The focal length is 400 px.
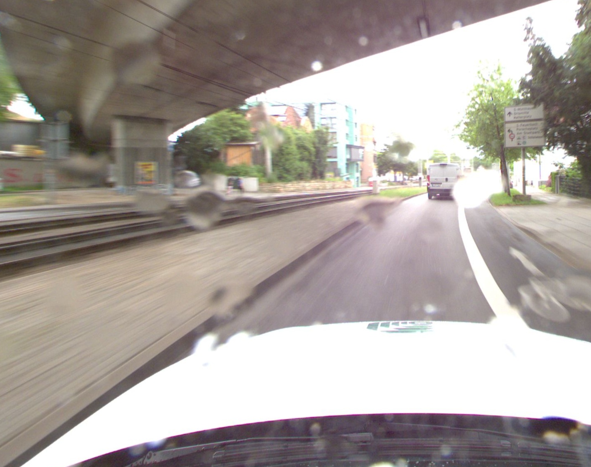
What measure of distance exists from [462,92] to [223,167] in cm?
3614

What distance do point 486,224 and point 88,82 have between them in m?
28.0

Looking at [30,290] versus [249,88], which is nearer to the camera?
[30,290]

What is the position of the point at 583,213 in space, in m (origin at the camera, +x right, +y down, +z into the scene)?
(9.07, -0.46, 11.06)

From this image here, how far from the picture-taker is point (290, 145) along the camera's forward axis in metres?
51.0

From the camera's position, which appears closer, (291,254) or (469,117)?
(291,254)

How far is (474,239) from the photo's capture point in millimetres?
8243

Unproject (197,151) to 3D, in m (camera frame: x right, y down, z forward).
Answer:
(-11.47, -10.23, 53.29)

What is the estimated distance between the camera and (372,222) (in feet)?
39.0

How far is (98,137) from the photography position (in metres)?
57.2

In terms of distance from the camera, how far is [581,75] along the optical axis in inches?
557

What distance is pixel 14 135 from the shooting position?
55584 mm

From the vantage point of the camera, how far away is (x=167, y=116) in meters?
35.1

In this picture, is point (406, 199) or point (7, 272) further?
point (406, 199)

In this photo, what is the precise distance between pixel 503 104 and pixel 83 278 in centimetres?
2209

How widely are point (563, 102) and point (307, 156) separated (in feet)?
138

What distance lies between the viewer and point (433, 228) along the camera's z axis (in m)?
10.4

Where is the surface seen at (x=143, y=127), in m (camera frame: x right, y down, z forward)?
(-11.99, -8.86, 36.26)

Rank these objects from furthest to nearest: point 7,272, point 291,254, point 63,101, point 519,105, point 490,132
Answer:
point 63,101 > point 490,132 > point 519,105 > point 7,272 > point 291,254

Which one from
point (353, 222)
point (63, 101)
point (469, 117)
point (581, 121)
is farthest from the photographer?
point (63, 101)

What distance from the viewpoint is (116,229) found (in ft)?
40.3

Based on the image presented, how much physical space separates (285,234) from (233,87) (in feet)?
49.6

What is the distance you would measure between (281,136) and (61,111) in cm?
2355
